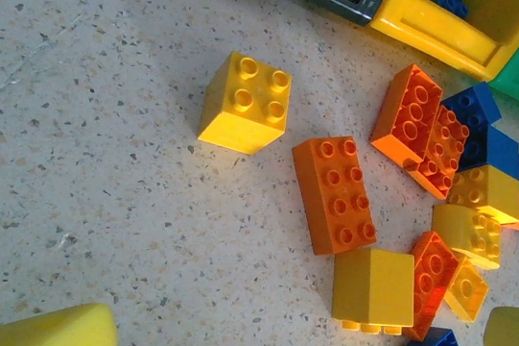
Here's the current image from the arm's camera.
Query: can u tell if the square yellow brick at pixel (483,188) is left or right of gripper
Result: right
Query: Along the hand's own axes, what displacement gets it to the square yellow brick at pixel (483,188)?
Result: right by 12.8 cm / down by 4.5 cm / forward by 16.5 cm
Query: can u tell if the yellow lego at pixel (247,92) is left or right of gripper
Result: left
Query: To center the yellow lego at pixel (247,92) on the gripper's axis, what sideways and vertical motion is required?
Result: left by 2.3 cm / up by 3.6 cm
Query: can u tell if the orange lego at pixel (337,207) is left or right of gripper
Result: right
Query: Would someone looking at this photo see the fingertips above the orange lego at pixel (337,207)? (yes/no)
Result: no
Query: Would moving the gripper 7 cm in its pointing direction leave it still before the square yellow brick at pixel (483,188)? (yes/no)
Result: yes
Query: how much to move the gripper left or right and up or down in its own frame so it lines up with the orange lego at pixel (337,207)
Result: right by 2.0 cm / down by 2.9 cm
